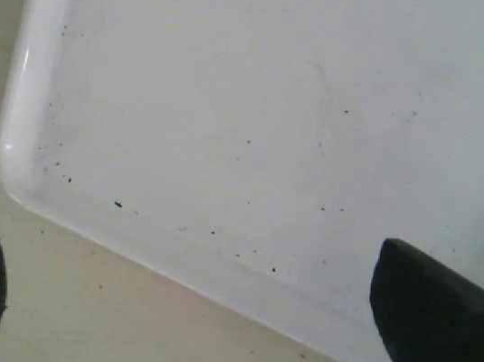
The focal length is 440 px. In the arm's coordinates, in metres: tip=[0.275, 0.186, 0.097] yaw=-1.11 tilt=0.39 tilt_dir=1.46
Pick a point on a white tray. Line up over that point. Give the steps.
White tray: pixel (229, 95)
Where the gripper would land: (255, 189)
Offset right in the picture ~ -0.014 m
Offset up in the picture ~ 0.045 m
Picture right, in the arm's axes = (cos(yaw), sin(yaw)) = (cos(-1.11), sin(-1.11)) = (0.445, -0.896)
Picture up, in the arm's axes = (-sin(yaw), cos(yaw)) = (0.896, 0.445)
Move = offset right * picture right + offset up * picture up = -0.014 * (0.445, -0.896) + 0.045 * (0.896, 0.445) = (0.034, 0.033) m
New position = tip + move = (0.275, 0.186) + (0.034, 0.033) = (0.309, 0.219) m
Distance to move = sqrt(0.034**2 + 0.033**2) = 0.047 m
Lined up before the move (within 0.02 m)? 0.047 >= 0.02, so no
